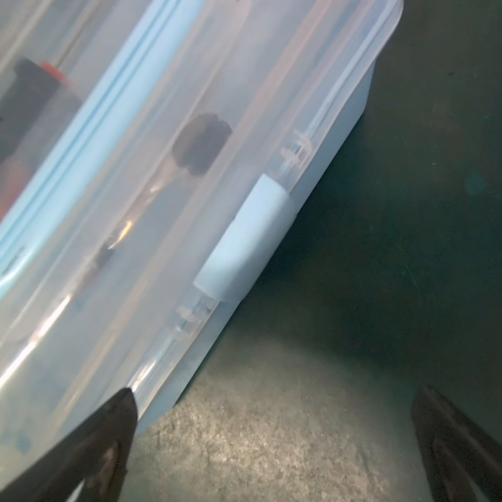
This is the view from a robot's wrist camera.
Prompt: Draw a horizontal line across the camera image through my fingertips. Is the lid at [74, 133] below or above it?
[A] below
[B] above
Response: B

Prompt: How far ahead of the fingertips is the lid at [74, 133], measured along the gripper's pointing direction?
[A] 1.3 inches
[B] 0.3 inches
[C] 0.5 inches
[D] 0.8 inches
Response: A

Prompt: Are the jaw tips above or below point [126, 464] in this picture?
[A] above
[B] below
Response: A

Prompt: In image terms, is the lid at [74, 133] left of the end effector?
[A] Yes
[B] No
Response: A

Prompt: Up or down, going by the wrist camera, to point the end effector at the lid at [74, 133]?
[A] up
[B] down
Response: A

